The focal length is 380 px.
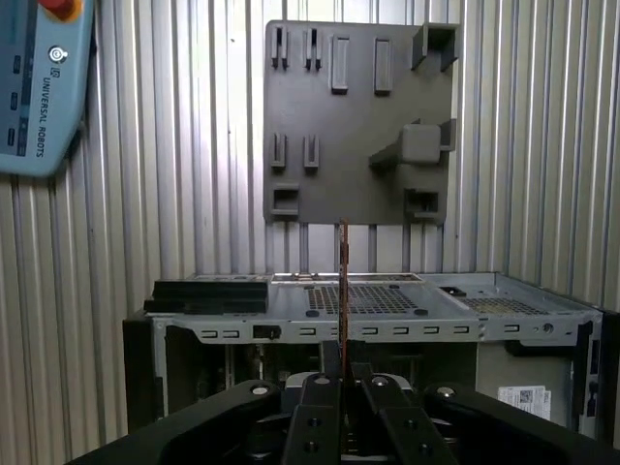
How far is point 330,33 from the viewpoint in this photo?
40.7 cm

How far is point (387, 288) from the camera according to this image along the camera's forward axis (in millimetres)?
365

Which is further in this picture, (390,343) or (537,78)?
(537,78)

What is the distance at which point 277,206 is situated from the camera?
40.6 cm

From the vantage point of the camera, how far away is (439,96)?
419 millimetres

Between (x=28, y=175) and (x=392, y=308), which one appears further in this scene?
(x=28, y=175)

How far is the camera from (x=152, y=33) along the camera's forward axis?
1.346ft

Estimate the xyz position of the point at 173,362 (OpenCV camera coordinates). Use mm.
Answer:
(-109, 101, 305)

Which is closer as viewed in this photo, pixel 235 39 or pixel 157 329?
pixel 157 329

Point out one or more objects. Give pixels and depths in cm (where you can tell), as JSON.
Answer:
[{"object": "pale blue pendant", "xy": [39, 87], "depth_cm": 37.7}, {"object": "ram", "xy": [344, 291]}]

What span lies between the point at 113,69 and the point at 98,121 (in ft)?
0.193

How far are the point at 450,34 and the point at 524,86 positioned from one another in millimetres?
114

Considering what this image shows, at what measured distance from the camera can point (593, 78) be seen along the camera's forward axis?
43.1 centimetres

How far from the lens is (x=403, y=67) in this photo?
0.414 m

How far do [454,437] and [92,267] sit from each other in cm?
43.3

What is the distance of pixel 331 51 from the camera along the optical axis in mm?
407

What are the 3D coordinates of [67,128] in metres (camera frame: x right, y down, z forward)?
(-0.246, -0.109, 0.383)

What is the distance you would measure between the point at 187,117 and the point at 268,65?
10.5cm
